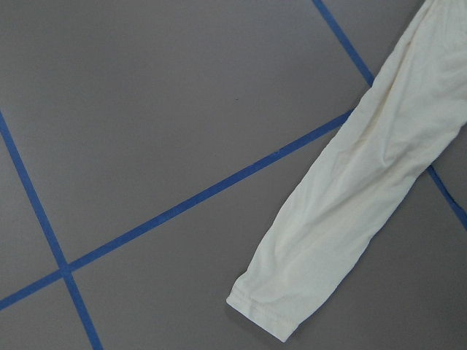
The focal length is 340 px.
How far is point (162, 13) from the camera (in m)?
0.414
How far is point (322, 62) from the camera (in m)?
0.393
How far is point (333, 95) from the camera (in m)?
0.385
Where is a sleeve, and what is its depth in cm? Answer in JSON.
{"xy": [406, 119], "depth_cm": 36.6}
